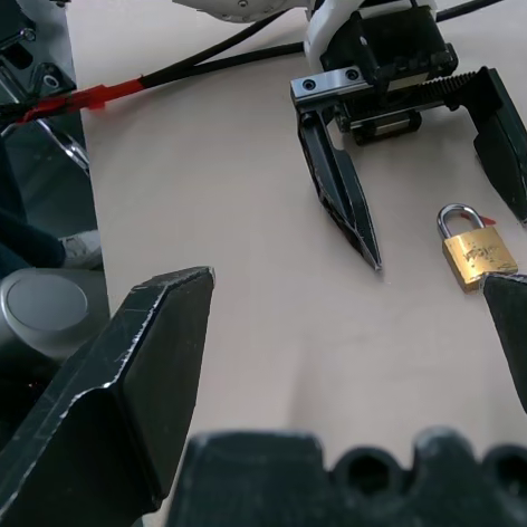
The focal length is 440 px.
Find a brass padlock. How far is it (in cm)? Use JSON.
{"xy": [476, 252], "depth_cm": 17.9}
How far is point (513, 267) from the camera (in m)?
0.176
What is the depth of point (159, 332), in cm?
6.9
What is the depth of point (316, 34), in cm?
19.0
